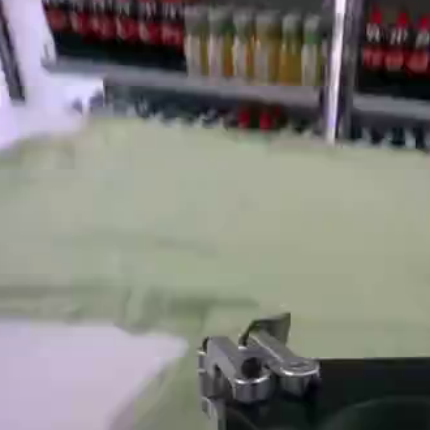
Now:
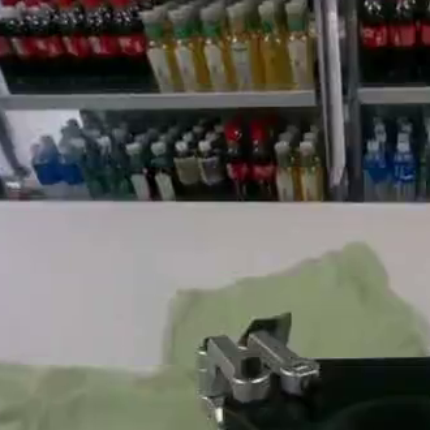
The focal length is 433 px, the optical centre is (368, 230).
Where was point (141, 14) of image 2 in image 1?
[184, 12]
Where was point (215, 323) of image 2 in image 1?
[263, 179]
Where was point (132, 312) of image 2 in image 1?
[211, 169]
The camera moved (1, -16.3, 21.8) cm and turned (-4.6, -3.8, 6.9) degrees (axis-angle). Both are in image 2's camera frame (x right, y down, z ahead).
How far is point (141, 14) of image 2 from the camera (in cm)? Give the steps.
Match in image 1: (184, 12)
Lens distortion: small
Corrected for the turn = (184, 12) rotated by (4.6, 3.8, -6.9) degrees = (183, -4)
Disparity in x = 183 − 141 = 42 px
Pixels from centre = 183 − 368 = -185 px
Depth = (focal length × move right − pixels from centre × move ahead) / disparity = (433 × 1 − (-185) × 21.8) / 42 = (433 − (-4033)) / 42 = 4466 / 42 = 106.3 cm
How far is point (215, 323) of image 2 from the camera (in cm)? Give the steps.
Match in image 1: (263, 179)
Lens distortion: small
Corrected for the turn = (263, 179) rotated by (4.6, 3.8, -6.9) degrees = (284, 156)
Disparity in y = 156 − 323 = -167 px
Pixels from centre = 156 − 230 = -74 px
Depth = (focal length × move down − pixels from centre × move ahead) / disparity = (433 × (-16.3) − (-74) × 21.8) / (-167) = (-7057.9 − (-1613.2)) / (-167) = -5444.7 / (-167) = 32.6 cm
